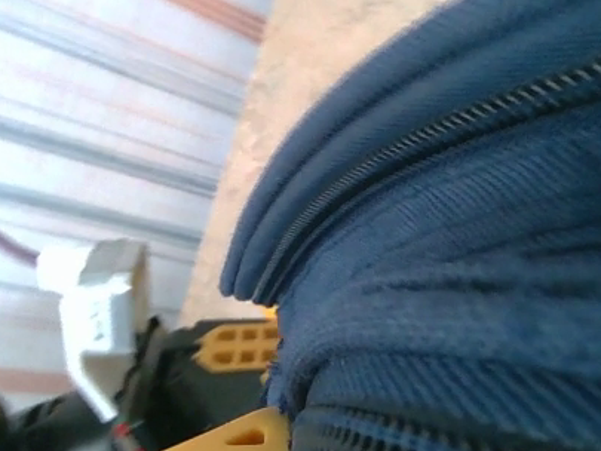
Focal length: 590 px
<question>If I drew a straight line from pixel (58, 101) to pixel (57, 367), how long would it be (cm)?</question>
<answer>33.5</answer>
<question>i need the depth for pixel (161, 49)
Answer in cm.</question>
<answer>72.1</answer>
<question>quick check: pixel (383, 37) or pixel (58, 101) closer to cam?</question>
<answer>pixel (383, 37)</answer>
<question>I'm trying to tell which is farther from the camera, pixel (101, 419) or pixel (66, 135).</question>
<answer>pixel (66, 135)</answer>
